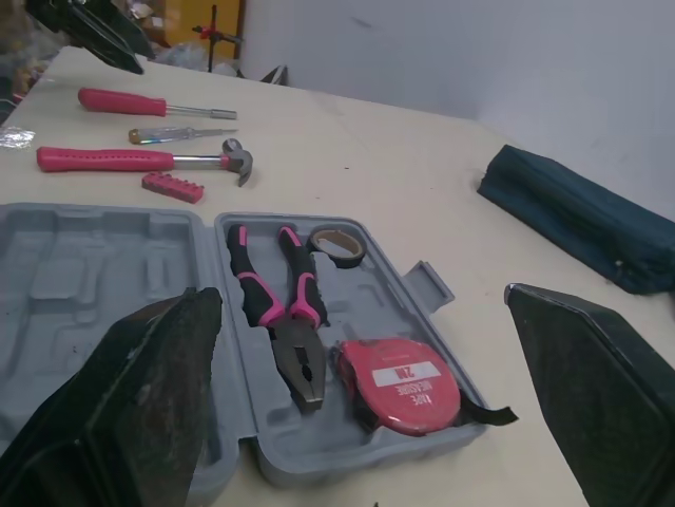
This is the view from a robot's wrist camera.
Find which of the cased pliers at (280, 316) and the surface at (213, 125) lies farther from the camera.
The surface at (213, 125)
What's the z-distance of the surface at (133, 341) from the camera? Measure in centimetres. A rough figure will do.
7 centimetres
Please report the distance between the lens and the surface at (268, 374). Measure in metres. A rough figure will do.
0.20 metres
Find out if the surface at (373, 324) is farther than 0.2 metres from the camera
Yes
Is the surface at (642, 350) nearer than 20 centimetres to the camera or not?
Yes
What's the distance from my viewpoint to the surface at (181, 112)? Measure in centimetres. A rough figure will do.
50 centimetres
